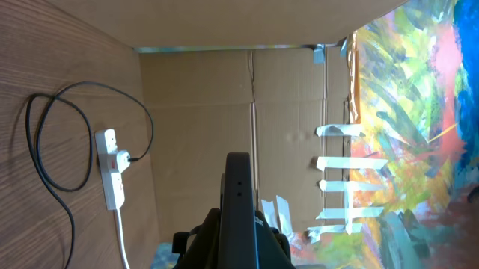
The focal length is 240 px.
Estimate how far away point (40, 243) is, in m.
0.391
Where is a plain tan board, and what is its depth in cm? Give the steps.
Location: (202, 78)
Endpoints: (144, 80), (251, 76)
Apparent span = sqrt((251 - 144)**2 + (80 - 76)**2) = 107 px
Physical span ~ 41.9 cm
Depth = focal length * physical span / apparent span = 240 * 41.9 / 107 = 94.0 cm
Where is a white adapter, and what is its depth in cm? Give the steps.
Location: (114, 159)
Endpoints: (109, 128), (121, 205)
Apparent span = sqrt((121 - 109)**2 + (205 - 128)**2) = 78 px
Physical span ~ 20.4 cm
Depth = focal length * physical span / apparent span = 240 * 20.4 / 78 = 62.8 cm
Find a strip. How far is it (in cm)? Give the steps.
Location: (352, 163)
Endpoints: (316, 164), (385, 164)
Apparent span = 385 - 316 = 69 px
Physical span ~ 31.3 cm
Depth = focal length * physical span / apparent span = 240 * 31.3 / 69 = 108.9 cm
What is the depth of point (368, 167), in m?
1.074
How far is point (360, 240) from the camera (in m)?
1.137
